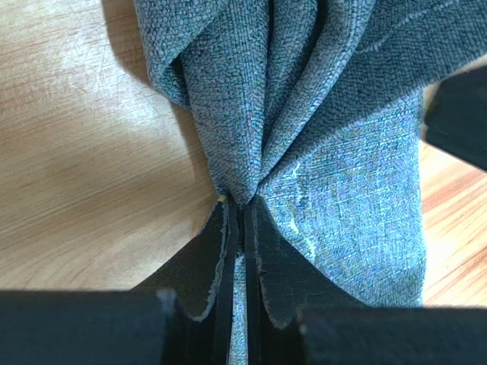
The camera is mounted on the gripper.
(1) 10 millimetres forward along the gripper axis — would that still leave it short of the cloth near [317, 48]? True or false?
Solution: true
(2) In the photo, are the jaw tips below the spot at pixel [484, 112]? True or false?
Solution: true
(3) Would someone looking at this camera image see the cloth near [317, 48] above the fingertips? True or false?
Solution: true
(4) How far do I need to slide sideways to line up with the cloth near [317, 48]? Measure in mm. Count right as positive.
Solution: +21
